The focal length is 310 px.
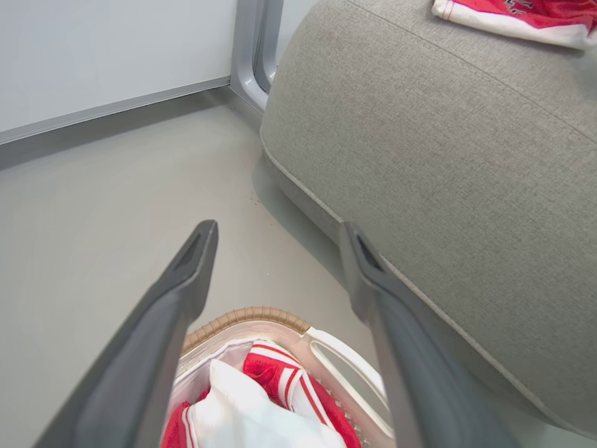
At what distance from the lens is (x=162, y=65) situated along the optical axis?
19.06 inches

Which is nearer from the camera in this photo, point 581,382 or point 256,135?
point 581,382

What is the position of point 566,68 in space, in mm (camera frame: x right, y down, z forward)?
(225, -130, 258)

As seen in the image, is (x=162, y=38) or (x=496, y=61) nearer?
(x=496, y=61)

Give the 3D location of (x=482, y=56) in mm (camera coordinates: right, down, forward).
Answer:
(156, -142, 261)

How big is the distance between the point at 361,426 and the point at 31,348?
0.36m

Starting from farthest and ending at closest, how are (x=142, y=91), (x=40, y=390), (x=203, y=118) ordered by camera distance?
(x=203, y=118) → (x=142, y=91) → (x=40, y=390)

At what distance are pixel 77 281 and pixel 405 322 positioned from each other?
1.414 feet

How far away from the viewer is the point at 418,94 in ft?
0.91

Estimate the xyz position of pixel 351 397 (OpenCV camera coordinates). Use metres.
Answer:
(0.045, 0.147, 0.265)

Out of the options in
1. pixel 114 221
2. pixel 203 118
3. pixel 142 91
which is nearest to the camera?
pixel 114 221

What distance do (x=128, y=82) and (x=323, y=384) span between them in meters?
0.52

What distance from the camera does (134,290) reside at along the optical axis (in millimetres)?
382

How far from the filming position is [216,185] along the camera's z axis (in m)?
0.53

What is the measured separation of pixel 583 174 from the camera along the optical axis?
0.23m

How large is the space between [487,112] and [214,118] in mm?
517

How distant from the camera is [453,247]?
308 mm

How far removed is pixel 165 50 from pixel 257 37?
19.9 centimetres

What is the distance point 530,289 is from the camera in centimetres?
27.8

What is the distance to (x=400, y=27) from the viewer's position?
28.1 centimetres

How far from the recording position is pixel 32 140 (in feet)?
1.53

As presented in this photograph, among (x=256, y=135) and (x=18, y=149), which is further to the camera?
(x=256, y=135)

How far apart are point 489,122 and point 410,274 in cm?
17.7
